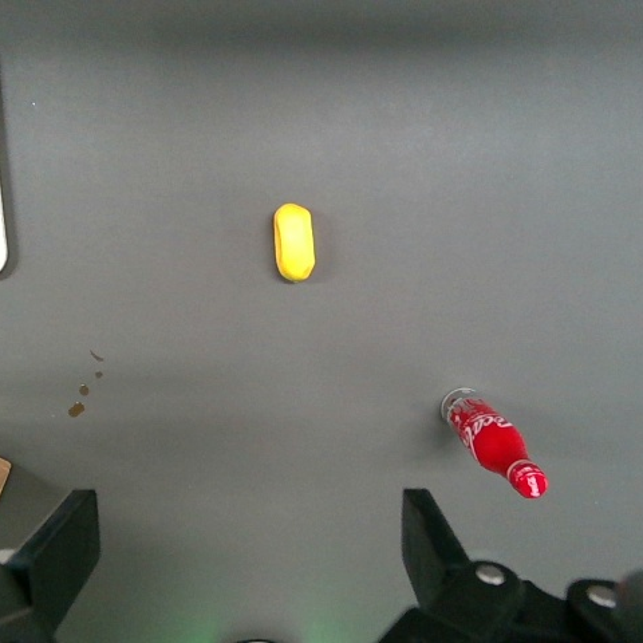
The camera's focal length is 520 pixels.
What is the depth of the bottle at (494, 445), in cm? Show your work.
Physical size ≈ 5.2 cm
Endpoints: (478, 462), (514, 426)
Apparent size = sqrt((514 - 478)^2 + (462 - 426)^2) = 51 px
Depth = focal length * physical size / apparent size = 520 * 5.2 / 51 = 53.0 cm
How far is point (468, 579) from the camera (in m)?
0.094
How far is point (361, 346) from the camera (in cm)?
61.0
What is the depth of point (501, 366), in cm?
61.6
